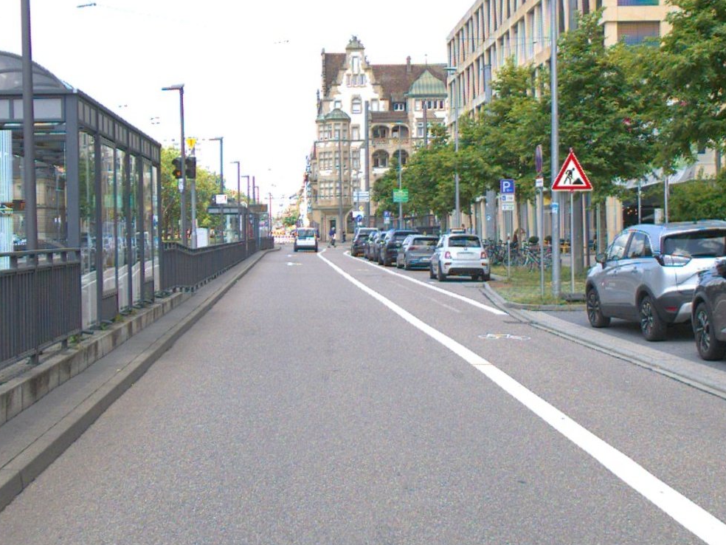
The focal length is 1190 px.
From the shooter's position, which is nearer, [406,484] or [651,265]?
[406,484]

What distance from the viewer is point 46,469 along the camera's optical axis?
7607 mm

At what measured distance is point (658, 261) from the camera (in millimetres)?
17228

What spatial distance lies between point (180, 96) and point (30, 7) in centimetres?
1682

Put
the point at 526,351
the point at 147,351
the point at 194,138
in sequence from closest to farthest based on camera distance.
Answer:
the point at 147,351, the point at 526,351, the point at 194,138

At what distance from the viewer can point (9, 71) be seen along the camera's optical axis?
12496 millimetres

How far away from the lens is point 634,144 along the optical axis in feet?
116

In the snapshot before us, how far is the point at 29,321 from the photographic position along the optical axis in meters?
10.1

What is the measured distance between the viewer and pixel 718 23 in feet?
76.9

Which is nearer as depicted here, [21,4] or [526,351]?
[21,4]

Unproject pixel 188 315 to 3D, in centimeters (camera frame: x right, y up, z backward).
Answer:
(-296, -69, -2013)

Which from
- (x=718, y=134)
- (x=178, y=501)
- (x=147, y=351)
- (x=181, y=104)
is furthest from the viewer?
(x=181, y=104)

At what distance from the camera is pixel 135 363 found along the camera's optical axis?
12.8m

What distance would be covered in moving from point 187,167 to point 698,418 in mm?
22104

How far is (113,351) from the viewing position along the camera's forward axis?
1378cm

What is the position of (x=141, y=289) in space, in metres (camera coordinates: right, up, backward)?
(-3.40, -0.24, -18.13)

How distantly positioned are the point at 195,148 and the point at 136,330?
15420mm

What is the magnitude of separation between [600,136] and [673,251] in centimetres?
1863

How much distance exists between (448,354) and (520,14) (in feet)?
218

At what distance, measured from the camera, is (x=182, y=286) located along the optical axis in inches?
952

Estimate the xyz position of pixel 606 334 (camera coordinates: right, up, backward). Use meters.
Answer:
(3.76, -0.91, -18.64)

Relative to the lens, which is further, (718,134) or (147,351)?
(718,134)

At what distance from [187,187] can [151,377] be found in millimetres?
15820
